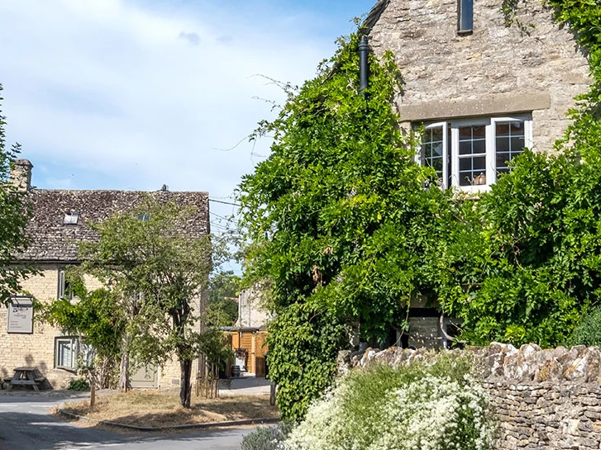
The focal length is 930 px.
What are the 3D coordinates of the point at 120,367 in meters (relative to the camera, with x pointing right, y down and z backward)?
(-7.44, 5.90, -38.22)

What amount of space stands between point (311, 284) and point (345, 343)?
1320mm

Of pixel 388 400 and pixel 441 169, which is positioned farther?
pixel 441 169

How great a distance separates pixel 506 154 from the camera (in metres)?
16.3

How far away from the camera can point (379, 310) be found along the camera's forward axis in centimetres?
1573

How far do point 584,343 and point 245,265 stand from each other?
7.49 metres

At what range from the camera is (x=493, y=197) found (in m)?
14.7

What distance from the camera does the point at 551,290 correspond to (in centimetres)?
1386

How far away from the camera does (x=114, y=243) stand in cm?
2743

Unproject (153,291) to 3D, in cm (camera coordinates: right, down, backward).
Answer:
(-439, 197, -2765)

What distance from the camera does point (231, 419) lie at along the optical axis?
29.3m

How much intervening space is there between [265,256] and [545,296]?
5425mm

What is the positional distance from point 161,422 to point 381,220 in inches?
573

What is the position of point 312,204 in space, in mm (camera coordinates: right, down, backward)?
(218, -366, -16479)

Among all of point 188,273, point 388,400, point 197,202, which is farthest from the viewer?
point 197,202

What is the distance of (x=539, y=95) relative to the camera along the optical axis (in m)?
16.0

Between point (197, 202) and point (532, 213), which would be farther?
point (197, 202)

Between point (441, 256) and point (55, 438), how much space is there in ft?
44.9

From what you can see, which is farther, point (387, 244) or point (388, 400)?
point (387, 244)

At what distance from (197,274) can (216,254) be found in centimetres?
133

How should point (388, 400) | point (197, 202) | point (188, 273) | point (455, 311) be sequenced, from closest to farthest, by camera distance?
point (388, 400) < point (455, 311) < point (188, 273) < point (197, 202)

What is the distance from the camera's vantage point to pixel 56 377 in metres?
42.3

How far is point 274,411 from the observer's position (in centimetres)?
3115
